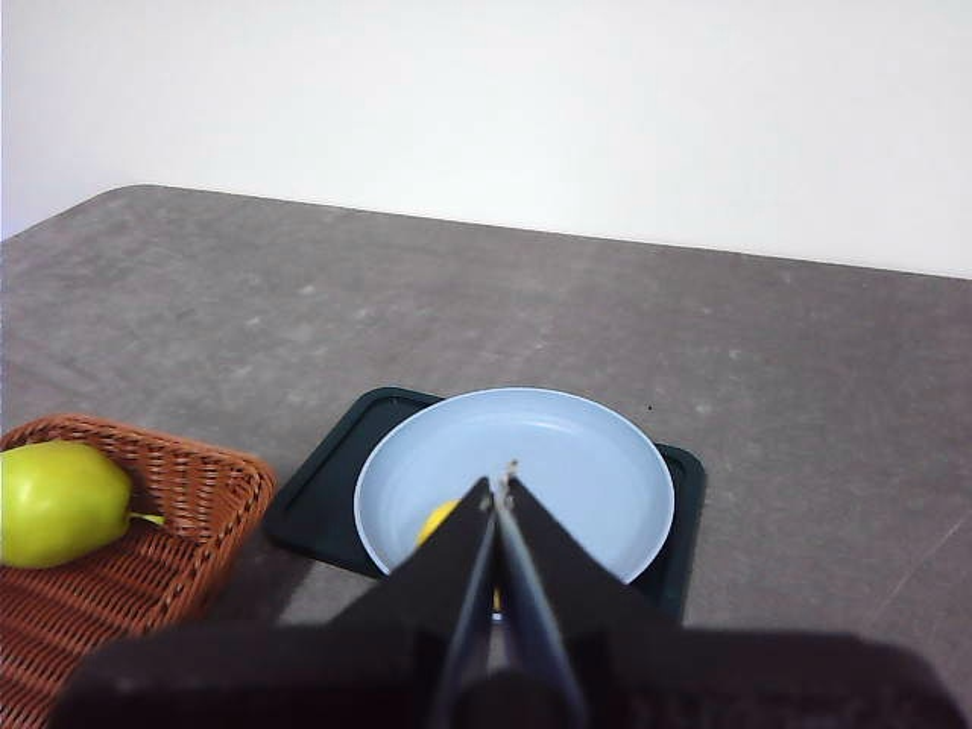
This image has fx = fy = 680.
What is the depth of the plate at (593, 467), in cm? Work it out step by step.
Real span ≈ 19.7 cm
Opposite edges: (359, 477), (672, 487)
Apparent span = √((672 - 359)² + (487 - 477)²) = 313 px
Distance = focal length · real span / apparent span = 680 · 19.7 / 313 = 42.8 cm
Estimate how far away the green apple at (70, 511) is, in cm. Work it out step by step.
Real span ≈ 6.8 cm
Opposite edges: (70, 442), (70, 559)
Apparent span = 559 - 442 = 117 px
Distance = focal length · real span / apparent span = 680 · 6.8 / 117 = 39.5 cm
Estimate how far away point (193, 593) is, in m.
0.342
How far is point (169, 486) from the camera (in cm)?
43.1
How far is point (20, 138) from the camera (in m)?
0.992
